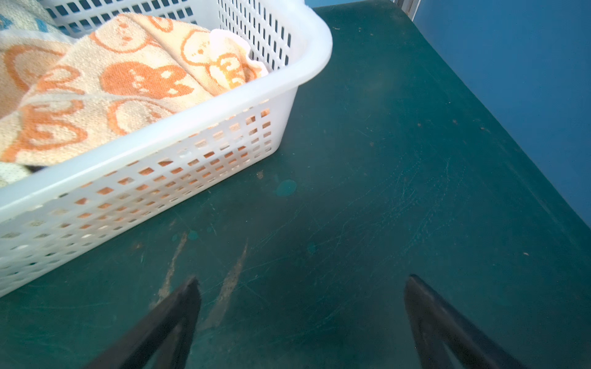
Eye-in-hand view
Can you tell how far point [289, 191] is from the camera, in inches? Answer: 7.5 inches
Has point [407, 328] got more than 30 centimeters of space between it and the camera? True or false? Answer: False
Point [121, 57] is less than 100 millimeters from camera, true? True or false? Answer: False
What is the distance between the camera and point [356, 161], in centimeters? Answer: 20.4 centimeters
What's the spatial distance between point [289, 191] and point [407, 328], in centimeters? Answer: 12.6 centimeters
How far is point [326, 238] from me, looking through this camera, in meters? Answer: 0.169 meters
